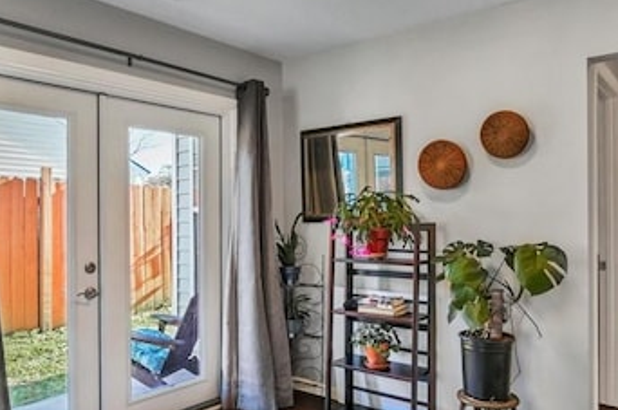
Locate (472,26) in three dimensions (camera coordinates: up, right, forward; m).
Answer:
(1.01, 0.93, 3.02)

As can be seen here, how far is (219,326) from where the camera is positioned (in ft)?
11.4

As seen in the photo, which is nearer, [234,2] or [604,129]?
[234,2]

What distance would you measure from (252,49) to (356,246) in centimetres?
157

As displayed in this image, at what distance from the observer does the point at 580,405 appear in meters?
2.60

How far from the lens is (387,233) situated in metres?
2.98

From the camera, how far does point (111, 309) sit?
9.36 ft

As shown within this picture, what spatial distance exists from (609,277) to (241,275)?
7.88 ft

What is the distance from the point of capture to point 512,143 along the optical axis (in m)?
2.78

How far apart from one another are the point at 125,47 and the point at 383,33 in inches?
61.6

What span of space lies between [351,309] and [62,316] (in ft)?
5.35

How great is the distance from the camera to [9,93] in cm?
251

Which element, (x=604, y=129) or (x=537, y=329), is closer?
(x=537, y=329)

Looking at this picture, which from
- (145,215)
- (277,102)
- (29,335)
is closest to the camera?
(29,335)

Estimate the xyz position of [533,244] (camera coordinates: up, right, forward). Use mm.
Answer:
(-217, 1184, 2734)

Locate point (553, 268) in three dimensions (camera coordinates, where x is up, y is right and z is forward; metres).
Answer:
(-0.31, 1.19, 2.51)

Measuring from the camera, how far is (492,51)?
2950mm

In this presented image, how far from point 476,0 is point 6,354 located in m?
3.02

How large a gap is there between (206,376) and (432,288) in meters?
1.60

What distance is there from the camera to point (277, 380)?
11.2ft

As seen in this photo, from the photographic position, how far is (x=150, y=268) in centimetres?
309

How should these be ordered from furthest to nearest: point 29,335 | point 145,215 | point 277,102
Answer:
point 277,102 > point 145,215 > point 29,335
